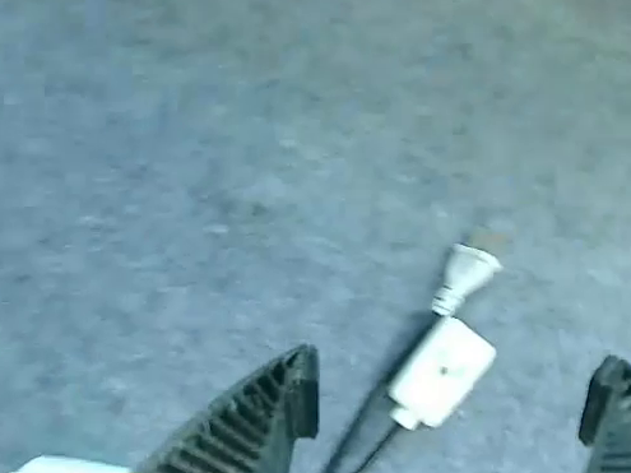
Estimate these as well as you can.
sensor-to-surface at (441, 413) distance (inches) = 11
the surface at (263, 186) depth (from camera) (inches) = 12
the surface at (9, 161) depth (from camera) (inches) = 12
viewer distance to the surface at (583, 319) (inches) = 12
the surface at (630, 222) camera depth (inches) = 12
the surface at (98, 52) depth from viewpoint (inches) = 13
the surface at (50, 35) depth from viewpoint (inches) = 13
